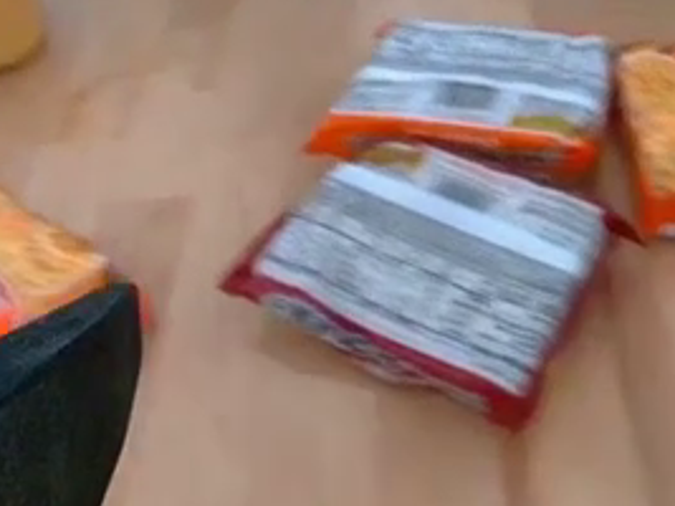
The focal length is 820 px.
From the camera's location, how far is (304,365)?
33.8 cm

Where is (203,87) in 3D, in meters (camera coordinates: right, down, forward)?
(-0.078, -0.097, 0.473)

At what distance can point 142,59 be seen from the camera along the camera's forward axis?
19.73 inches

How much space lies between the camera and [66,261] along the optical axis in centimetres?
34.7

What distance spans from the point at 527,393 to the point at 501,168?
0.11 metres

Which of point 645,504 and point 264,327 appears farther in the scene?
point 264,327

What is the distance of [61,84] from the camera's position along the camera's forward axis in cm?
49.2

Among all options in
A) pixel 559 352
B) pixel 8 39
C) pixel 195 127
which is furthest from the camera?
pixel 8 39

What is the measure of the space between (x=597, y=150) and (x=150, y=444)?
23.1 cm

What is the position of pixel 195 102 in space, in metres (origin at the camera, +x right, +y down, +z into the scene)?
(-0.080, -0.086, 0.464)

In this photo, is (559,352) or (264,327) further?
(264,327)

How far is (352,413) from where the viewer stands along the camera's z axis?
0.32 metres

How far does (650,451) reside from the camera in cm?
29.4

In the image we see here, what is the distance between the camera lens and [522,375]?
0.29m

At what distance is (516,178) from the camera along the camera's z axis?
0.34 meters

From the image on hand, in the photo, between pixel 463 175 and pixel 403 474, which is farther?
pixel 463 175

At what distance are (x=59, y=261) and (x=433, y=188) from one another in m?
0.16

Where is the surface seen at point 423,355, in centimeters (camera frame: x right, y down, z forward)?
(3.2, 3.7, 30.3)

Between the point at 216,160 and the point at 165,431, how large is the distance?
0.512 ft

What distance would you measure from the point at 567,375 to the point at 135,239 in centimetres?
21.0

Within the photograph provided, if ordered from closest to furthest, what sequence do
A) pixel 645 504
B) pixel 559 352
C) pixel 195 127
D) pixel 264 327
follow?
1. pixel 645 504
2. pixel 559 352
3. pixel 264 327
4. pixel 195 127

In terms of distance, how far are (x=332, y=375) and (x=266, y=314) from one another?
0.04 meters

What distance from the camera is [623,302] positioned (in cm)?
33.7
